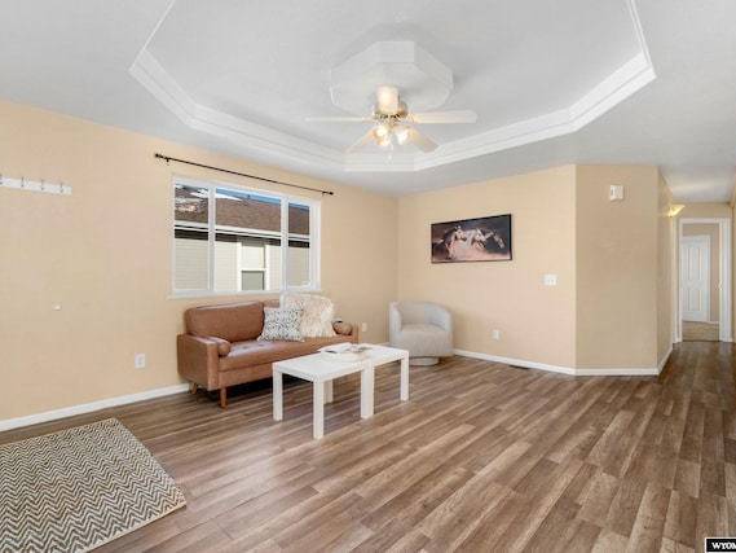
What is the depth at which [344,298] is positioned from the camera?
5.36 m

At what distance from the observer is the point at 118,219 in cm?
337

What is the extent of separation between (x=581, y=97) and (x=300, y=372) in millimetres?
3231

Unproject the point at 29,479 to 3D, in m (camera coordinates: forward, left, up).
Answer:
(2.10, 1.94, -1.16)

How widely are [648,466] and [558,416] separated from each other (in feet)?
2.70

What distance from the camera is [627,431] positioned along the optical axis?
285 centimetres

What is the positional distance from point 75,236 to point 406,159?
3569 millimetres

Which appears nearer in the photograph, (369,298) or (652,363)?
(652,363)

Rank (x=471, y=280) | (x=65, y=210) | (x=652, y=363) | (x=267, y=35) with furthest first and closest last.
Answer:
(x=471, y=280)
(x=652, y=363)
(x=65, y=210)
(x=267, y=35)

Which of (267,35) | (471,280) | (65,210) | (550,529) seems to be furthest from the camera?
(471,280)

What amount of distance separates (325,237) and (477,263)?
2173mm

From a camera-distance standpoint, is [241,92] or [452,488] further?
[241,92]

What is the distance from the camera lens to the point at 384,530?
5.72ft

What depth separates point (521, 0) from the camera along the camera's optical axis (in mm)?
2073

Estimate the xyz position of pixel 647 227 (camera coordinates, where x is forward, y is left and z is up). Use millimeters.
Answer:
(4374, -3224, 567)

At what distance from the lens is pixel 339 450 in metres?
2.53

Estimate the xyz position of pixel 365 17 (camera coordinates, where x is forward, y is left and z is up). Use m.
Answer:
(2.19, 0.02, 1.52)

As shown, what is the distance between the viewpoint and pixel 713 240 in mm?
7984

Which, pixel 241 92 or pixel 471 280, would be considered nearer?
pixel 241 92

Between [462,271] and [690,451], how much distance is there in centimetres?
327

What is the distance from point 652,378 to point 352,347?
3485 millimetres

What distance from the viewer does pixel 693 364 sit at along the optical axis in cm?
491

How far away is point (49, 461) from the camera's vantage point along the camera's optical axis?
2.31 metres
